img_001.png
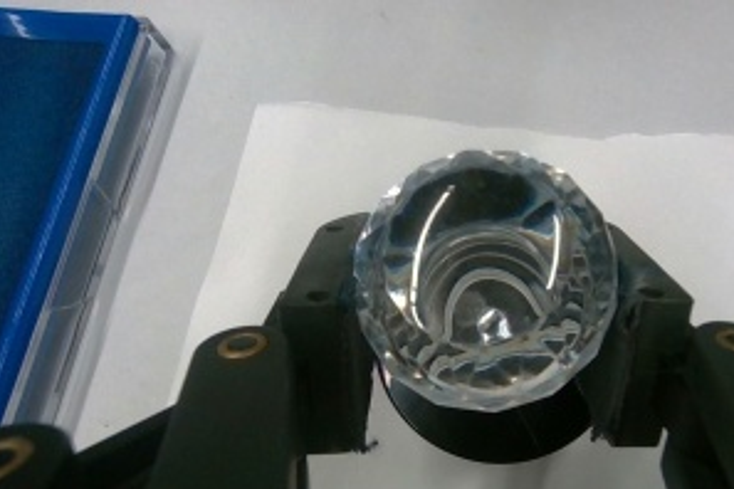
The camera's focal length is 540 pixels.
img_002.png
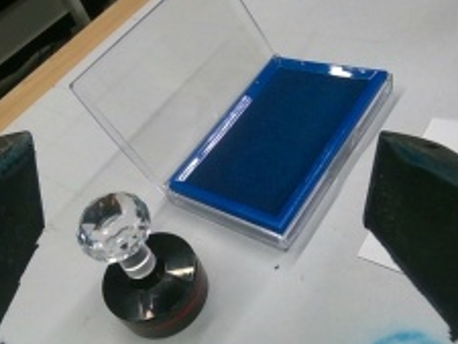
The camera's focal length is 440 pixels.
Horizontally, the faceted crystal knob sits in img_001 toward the right.
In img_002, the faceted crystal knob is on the left.
